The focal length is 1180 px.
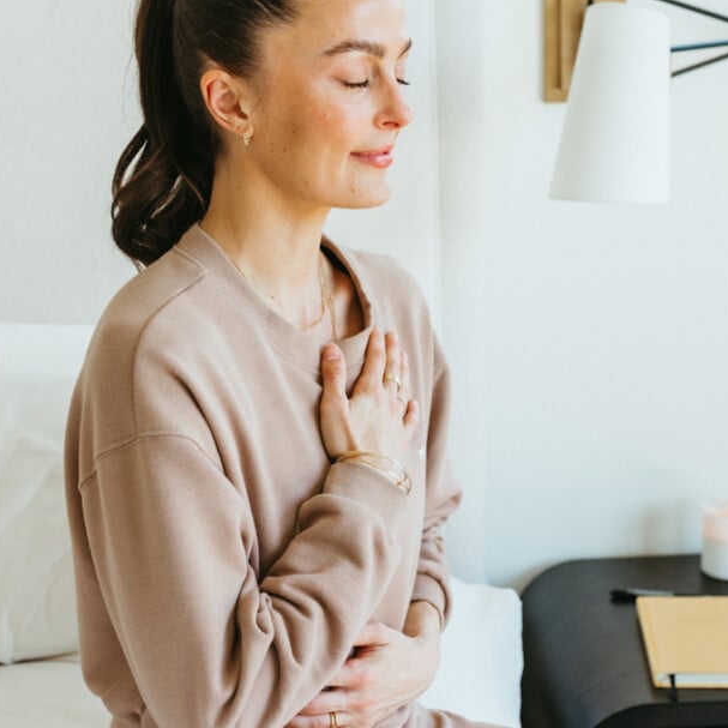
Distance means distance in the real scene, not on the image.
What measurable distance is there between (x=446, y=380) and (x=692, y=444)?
2.23 feet

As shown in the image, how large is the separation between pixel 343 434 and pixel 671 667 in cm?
65

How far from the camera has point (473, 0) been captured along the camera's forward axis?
168 centimetres

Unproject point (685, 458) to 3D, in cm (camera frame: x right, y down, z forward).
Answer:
(51, 15, 187)

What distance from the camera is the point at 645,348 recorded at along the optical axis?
1826 millimetres

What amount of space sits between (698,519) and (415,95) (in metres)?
0.82

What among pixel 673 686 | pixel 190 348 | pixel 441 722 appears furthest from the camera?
pixel 673 686

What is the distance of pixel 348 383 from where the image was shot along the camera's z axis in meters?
1.15

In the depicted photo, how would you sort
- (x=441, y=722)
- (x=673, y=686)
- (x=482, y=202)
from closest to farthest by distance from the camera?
(x=441, y=722), (x=673, y=686), (x=482, y=202)

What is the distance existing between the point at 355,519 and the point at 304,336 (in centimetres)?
19

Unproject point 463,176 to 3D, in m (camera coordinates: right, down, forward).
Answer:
(0.15, -0.27, 1.73)

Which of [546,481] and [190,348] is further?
[546,481]

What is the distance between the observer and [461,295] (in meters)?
1.77

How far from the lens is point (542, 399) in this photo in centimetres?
185

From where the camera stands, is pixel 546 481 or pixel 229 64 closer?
pixel 229 64

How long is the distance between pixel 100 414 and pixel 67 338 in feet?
2.24

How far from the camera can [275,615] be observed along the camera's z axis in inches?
38.2

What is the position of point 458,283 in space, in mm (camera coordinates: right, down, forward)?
(142, -121, 1770)

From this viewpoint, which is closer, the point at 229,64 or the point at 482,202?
the point at 229,64

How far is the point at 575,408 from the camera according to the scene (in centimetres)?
186

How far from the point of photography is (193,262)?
107 cm

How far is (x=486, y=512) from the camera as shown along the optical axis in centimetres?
190

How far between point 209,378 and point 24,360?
66 cm
